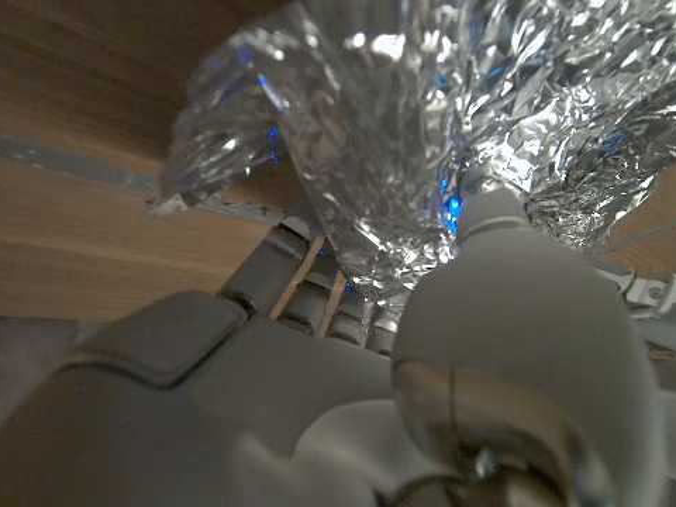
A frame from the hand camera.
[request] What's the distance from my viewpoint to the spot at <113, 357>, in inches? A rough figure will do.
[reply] I'd say 2 inches.
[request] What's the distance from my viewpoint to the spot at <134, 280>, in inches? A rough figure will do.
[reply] I'd say 10 inches.
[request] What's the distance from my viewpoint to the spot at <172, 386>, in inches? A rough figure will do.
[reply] I'd say 2 inches.
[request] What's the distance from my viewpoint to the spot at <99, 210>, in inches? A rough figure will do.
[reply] I'd say 7 inches.
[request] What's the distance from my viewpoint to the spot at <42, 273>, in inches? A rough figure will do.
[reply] I'd say 9 inches.
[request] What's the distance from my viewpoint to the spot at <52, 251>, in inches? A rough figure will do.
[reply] I'd say 8 inches.
